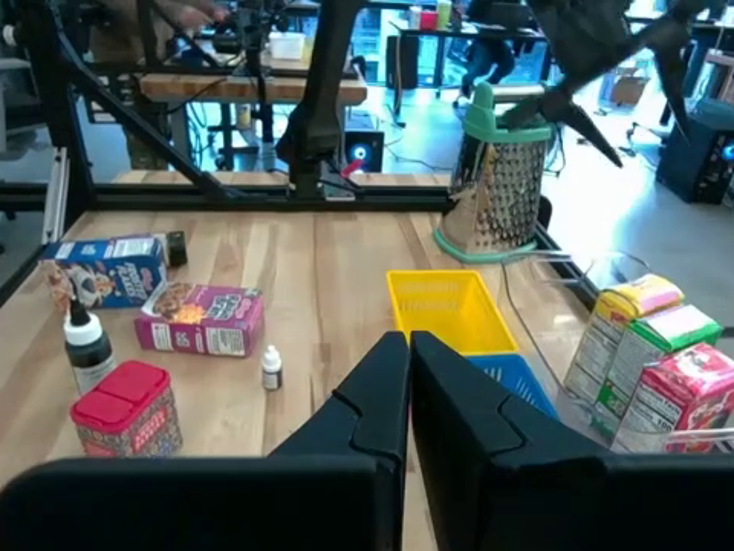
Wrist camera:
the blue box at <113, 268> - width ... 8 cm.
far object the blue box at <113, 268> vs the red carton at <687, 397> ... The blue box.
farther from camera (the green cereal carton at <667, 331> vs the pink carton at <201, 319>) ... The pink carton.
